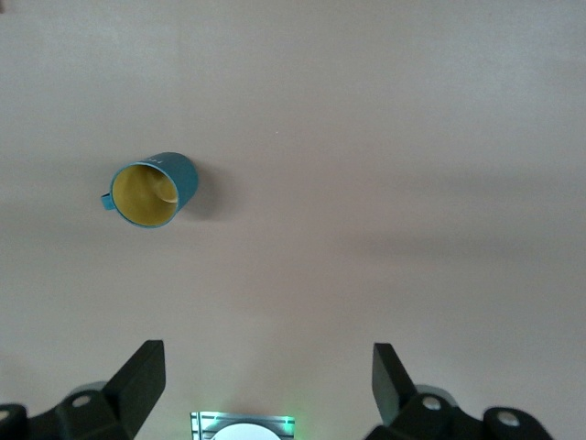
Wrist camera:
Were the photo reflected across its vertical midline, where would the handle end up, left or right?

right

The handle never gets reached by a sideways scan starting at the image centre if the scan goes which way, right or left?

right

